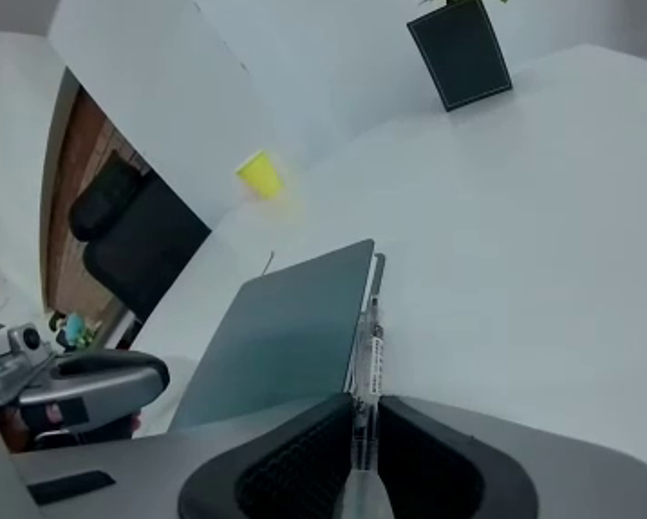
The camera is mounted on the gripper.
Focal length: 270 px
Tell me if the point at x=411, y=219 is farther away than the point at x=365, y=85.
No
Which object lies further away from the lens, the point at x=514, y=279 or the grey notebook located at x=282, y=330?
grey notebook located at x=282, y=330
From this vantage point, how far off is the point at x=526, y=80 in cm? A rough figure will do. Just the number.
24
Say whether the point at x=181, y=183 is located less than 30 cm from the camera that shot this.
No
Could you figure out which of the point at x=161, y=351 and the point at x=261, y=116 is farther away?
point at x=261, y=116
